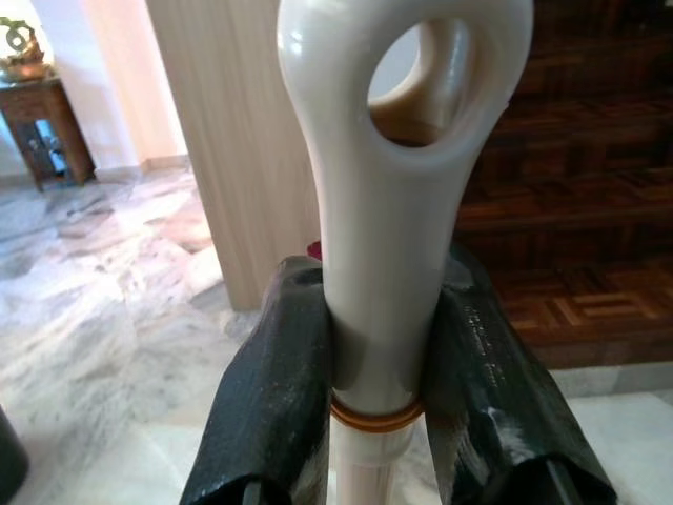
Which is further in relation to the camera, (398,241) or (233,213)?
(233,213)

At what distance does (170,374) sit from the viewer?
1227mm

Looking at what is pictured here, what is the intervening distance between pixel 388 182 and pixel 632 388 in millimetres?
1174

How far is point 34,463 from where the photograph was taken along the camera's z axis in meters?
1.013

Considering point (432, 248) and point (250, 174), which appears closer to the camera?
point (432, 248)

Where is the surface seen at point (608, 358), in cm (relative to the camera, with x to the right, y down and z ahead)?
(58.5, 23.4, 93.4)

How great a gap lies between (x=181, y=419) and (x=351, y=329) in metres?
1.156

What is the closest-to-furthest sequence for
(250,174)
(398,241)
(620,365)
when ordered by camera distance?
(398,241), (620,365), (250,174)

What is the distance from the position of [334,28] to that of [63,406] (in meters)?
1.403

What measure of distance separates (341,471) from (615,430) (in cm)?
104.9

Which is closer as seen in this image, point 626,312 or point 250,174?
point 626,312

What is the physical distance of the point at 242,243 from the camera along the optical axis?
52.07 inches

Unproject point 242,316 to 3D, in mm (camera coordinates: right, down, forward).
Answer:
(-326, 216, 1432)

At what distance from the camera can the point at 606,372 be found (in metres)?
0.953

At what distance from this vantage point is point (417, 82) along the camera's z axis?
0.069m

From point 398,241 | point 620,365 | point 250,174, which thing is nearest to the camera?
point 398,241

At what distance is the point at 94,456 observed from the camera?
39.74 inches

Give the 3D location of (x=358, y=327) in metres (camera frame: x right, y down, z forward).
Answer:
(0.003, 0.014, 0.076)

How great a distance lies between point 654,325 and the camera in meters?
0.910

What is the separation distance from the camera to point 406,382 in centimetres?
8.1

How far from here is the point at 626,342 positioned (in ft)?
2.996
